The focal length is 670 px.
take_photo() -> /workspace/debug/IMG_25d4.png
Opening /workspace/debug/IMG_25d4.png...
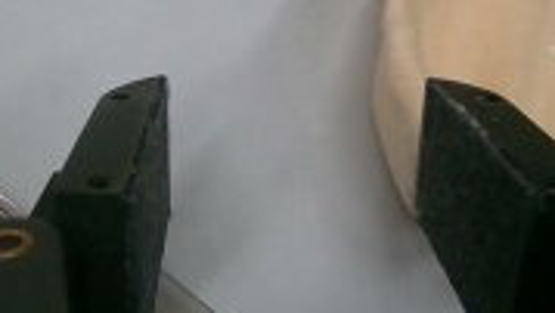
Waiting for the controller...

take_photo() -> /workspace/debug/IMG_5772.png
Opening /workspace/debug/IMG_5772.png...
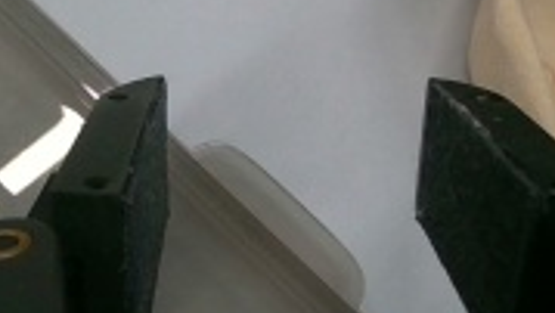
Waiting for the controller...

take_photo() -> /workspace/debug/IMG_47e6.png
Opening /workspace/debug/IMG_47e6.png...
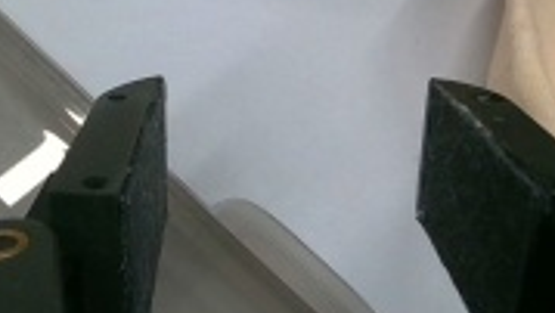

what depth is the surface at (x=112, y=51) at Roughly 13.9 cm
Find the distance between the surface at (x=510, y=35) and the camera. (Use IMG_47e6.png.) Roughly 16.2 cm
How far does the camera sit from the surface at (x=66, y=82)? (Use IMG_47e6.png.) Roughly 13.3 cm
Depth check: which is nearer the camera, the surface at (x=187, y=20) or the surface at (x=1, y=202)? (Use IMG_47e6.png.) The surface at (x=1, y=202)
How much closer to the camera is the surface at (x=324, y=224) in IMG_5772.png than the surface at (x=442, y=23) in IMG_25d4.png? 3.3 cm
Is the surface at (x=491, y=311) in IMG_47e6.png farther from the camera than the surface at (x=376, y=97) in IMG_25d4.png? No
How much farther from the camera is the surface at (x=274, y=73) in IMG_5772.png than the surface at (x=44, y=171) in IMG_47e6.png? 2.2 cm
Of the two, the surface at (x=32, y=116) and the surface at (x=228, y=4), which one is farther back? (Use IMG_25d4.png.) The surface at (x=228, y=4)
